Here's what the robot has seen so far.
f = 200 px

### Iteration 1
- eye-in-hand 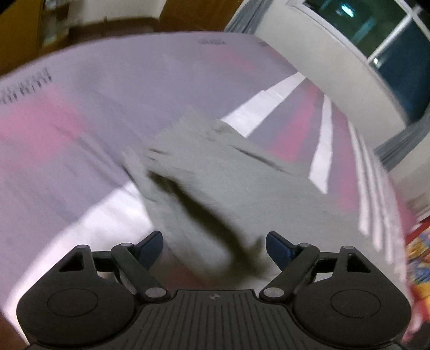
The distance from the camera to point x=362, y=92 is 52.4 in.

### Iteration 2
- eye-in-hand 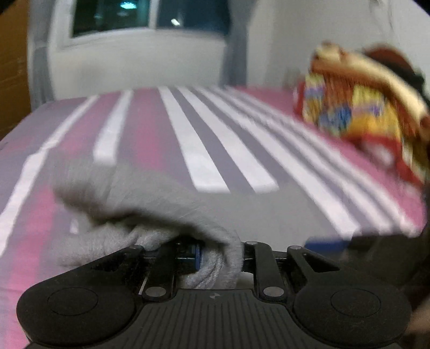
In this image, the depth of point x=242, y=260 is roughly 4.1 in.
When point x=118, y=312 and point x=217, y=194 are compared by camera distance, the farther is point x=217, y=194.
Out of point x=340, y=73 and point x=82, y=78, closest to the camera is point x=340, y=73.

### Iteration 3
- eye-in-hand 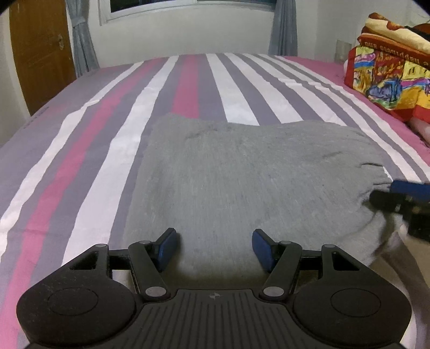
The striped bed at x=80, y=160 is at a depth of 10.9 in.
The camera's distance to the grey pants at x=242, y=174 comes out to 8.1 in.
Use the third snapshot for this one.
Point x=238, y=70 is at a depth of 26.1 in.
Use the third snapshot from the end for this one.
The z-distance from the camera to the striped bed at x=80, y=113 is 6.8 in.
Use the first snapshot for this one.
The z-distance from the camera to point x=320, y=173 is 14.2 in.
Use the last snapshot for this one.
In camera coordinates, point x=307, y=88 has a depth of 20.7 in.
